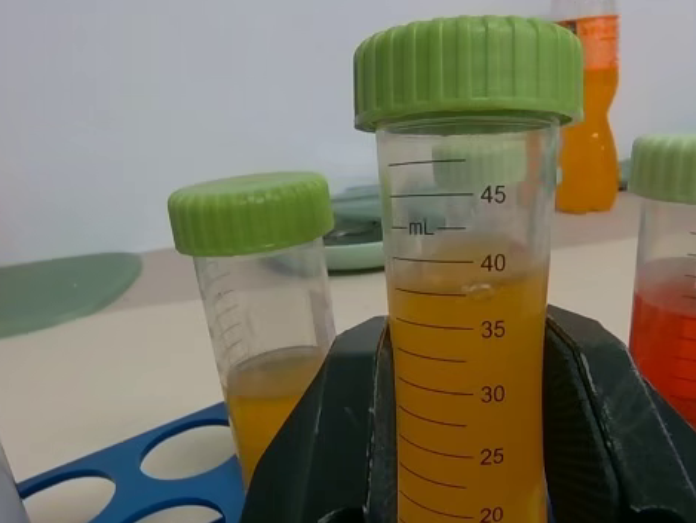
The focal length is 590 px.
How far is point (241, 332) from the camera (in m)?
0.13
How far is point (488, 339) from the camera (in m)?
0.08
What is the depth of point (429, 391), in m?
0.09
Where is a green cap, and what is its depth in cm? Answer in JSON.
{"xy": [270, 210], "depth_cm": 11.8}
